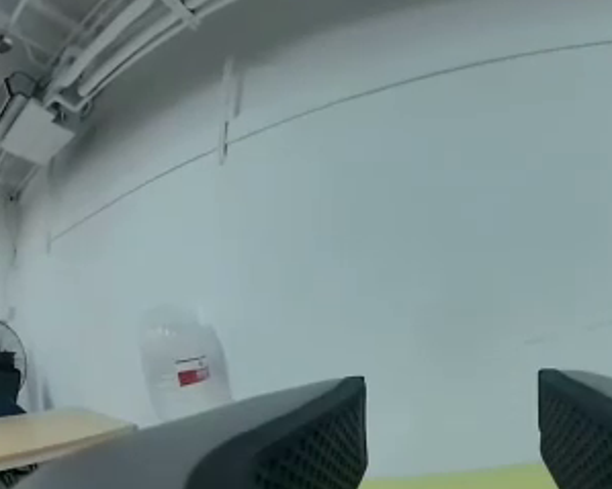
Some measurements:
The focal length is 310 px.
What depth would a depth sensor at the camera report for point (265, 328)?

1.333 metres or so.

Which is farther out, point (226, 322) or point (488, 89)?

Point (226, 322) is the farther one.

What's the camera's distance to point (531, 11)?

Looks like 0.896 metres.

